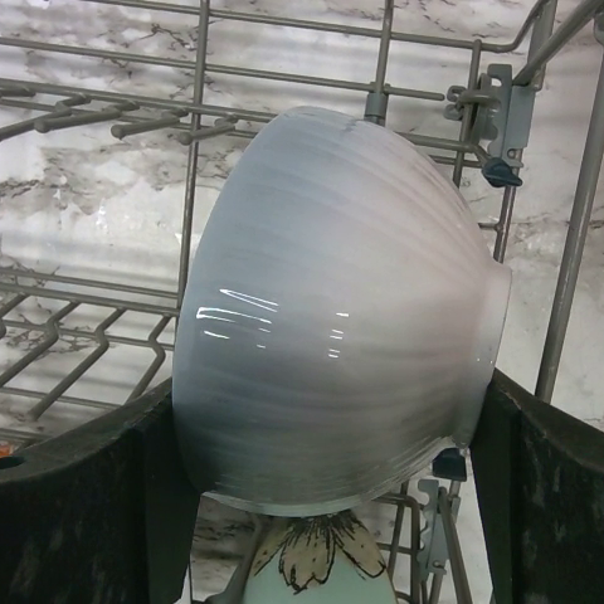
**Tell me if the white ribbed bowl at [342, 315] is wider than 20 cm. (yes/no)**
No

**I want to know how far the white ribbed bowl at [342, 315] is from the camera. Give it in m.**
Around 0.099 m.

